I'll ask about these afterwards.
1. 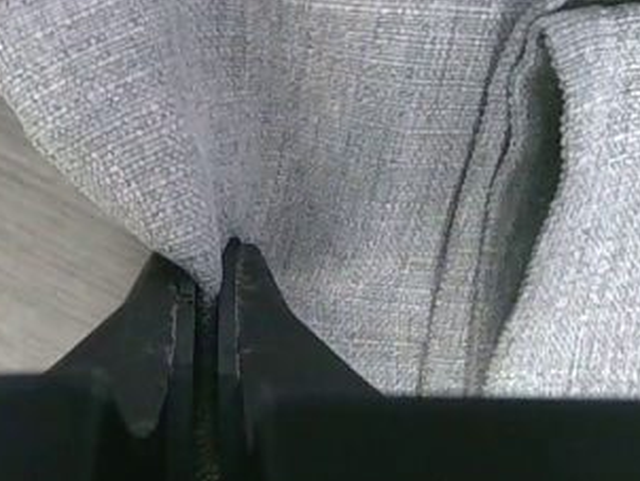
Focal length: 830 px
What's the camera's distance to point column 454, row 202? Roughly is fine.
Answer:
140 mm.
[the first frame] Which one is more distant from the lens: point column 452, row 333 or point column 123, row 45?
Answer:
Point column 452, row 333.
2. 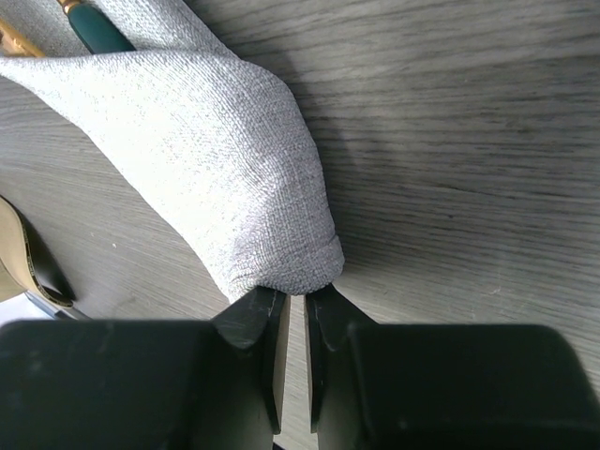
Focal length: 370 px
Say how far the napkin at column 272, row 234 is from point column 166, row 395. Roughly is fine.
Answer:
81 mm.
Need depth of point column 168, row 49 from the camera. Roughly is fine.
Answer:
114 mm.
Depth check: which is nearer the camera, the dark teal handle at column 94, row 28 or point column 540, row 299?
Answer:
Point column 540, row 299.
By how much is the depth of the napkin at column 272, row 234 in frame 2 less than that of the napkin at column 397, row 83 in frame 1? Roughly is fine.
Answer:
22 mm.
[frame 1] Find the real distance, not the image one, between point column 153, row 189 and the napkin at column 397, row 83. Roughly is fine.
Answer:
43 mm.
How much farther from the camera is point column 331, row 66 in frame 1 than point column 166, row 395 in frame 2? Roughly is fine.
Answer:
101 mm.
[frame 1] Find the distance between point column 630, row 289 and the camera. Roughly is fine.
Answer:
137 mm.
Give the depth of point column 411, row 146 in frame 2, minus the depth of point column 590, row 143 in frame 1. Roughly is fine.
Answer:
-27 mm.
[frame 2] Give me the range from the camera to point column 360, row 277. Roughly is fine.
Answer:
139 mm.
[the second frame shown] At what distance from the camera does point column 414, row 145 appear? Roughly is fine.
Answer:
100 mm.
